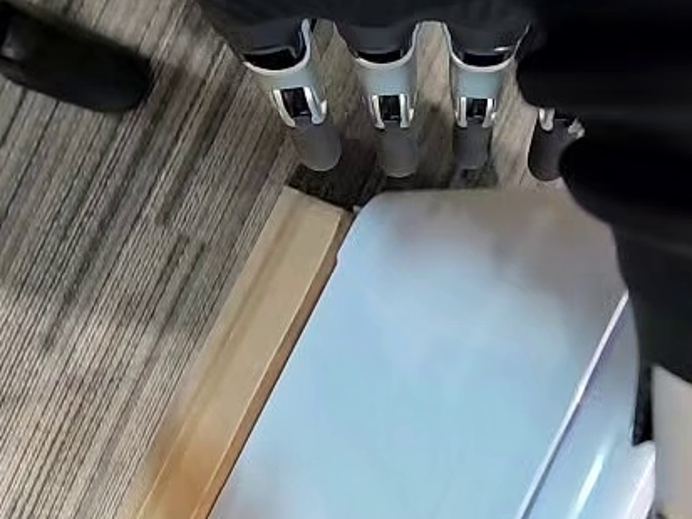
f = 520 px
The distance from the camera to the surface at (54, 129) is 0.532 metres.
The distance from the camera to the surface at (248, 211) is 0.592 metres.
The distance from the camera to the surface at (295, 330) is 0.439 metres.
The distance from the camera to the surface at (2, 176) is 0.527 metres.
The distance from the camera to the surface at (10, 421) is 0.562 metres.
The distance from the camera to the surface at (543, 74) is 0.061 metres.
